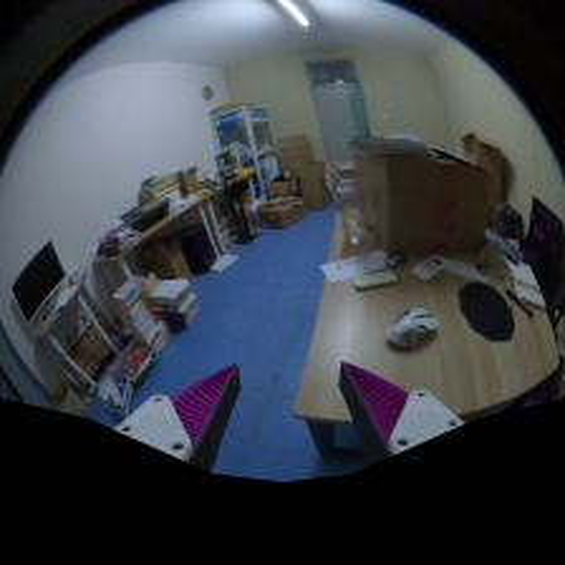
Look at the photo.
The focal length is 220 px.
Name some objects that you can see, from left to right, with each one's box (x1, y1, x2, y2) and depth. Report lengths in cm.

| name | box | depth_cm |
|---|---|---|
| cardboard box | [141, 237, 192, 280] | 189.2 |
| book stack | [149, 280, 199, 330] | 148.8 |
| black computer tower | [179, 224, 217, 275] | 214.6 |
| cardboard box | [260, 197, 305, 230] | 267.6 |
| cardboard box | [267, 177, 300, 197] | 312.6 |
| cardboard box | [275, 136, 313, 177] | 286.9 |
| cardboard box | [295, 161, 333, 212] | 303.5 |
| white paper sheet | [320, 250, 388, 282] | 62.0 |
| clear plastic jar | [333, 174, 366, 245] | 63.7 |
| cardboard box | [356, 151, 489, 255] | 51.2 |
| white computer mouse | [386, 308, 439, 348] | 36.3 |
| white paper sheet | [439, 257, 489, 285] | 51.4 |

